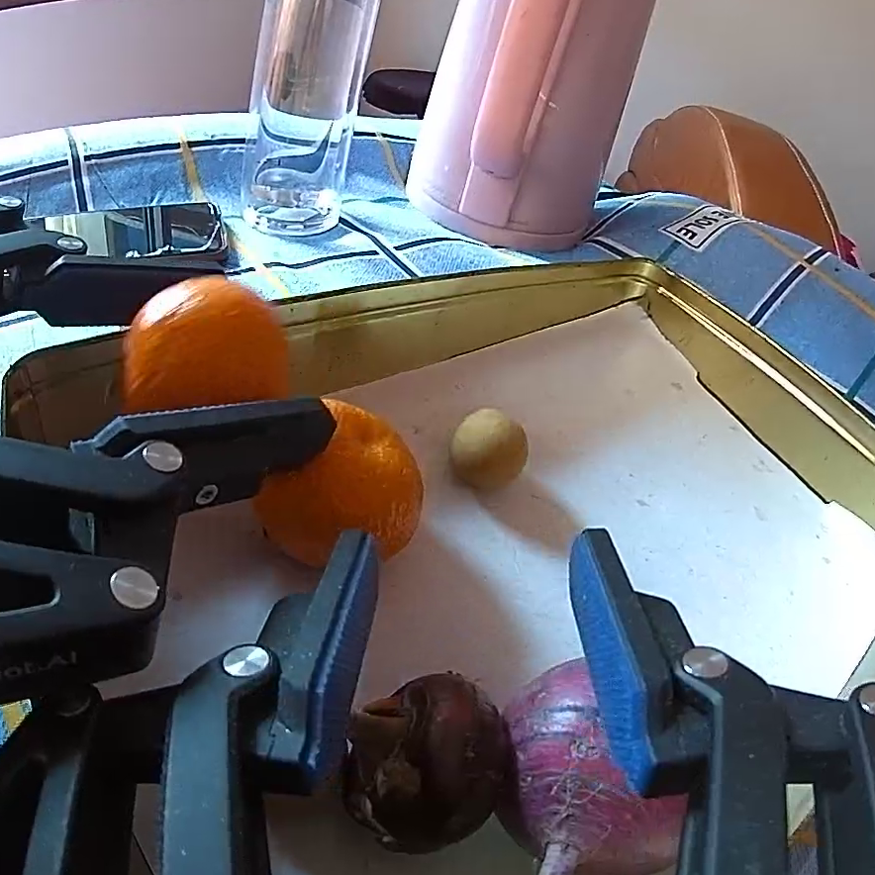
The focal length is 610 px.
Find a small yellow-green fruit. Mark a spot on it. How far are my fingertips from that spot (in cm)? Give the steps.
Where the fingertips would meet: pixel (474, 556), depth ≈ 12.9 cm
Small yellow-green fruit: pixel (488, 447), depth ≈ 19.7 cm
Forward = object depth - fingertip depth = 19.7 - 12.9 = 6.8 cm
Right of the fingertips ≈ 0.5 cm
Down from the fingertips ≈ -1.7 cm
Total distance = sqrt(forward^2 + right^2 + down^2) = sqrt(6.8^2 + 0.5^2 + (-1.7)^2) = 7.0 cm
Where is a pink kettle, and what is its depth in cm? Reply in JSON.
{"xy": [528, 74], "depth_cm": 28.3}
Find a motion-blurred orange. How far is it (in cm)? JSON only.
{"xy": [206, 346], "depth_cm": 11.9}
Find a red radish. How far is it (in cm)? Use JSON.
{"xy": [577, 767], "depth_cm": 9.3}
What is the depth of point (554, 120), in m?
0.344
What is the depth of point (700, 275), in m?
0.373
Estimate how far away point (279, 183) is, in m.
0.326
